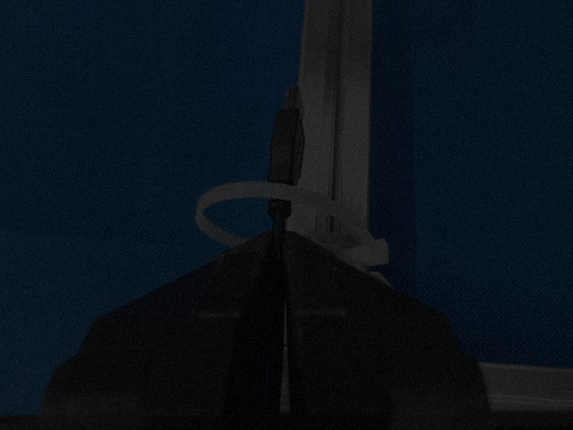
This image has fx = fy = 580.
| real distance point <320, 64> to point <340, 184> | 5.6 cm. |
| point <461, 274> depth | 22.7 cm. |
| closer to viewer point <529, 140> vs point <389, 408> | Point <389, 408>. |
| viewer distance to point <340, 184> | 21.6 cm. |
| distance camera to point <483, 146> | 25.5 cm. |
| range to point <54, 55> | 27.9 cm. |
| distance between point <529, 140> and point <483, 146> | 2.1 cm. |
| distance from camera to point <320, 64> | 23.8 cm. |
